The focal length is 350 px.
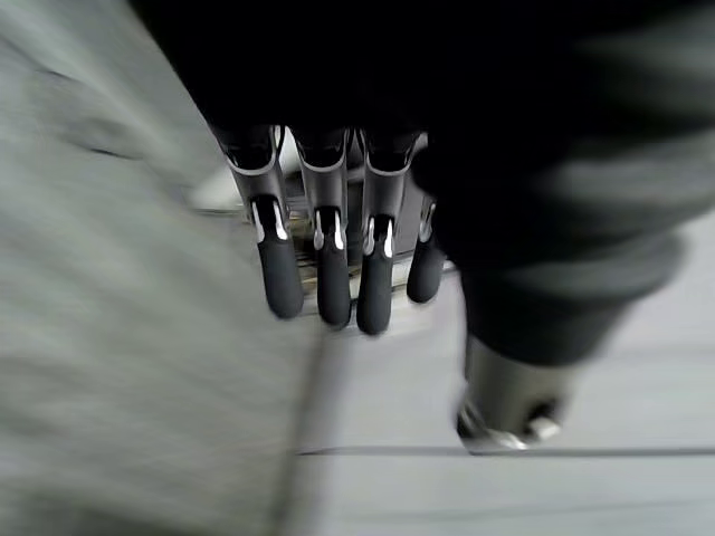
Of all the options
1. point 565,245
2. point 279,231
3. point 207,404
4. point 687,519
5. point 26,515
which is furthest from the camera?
point 207,404

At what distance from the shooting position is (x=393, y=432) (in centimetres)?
57.9

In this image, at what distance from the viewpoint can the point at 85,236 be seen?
0.564 meters

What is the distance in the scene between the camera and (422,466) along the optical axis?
0.521 meters

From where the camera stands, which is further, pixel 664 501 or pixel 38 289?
pixel 38 289

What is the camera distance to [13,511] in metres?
0.424

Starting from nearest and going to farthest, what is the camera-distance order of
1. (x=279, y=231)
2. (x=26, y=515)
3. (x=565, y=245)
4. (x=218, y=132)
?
(x=565, y=245)
(x=218, y=132)
(x=279, y=231)
(x=26, y=515)

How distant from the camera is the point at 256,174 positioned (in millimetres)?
111

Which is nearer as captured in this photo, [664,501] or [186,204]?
[664,501]

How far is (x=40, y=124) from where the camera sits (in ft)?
1.789

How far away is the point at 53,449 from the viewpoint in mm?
472

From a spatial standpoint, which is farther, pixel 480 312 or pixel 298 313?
pixel 298 313

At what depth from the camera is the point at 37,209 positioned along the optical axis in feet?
1.707

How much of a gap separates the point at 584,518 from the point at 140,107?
97.1cm

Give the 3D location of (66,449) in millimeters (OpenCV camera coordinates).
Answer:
(-408, 221, 485)

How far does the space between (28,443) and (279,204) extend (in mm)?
574

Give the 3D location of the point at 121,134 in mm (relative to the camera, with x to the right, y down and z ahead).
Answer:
(-444, -288, 648)

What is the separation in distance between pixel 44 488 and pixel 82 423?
86mm

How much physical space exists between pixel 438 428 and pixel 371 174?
50.4 centimetres

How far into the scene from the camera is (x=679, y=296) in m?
0.495

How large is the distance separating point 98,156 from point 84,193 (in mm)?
79

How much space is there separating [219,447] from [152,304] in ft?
0.970

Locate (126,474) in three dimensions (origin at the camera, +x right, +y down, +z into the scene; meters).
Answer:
(-0.359, 0.282, 0.537)
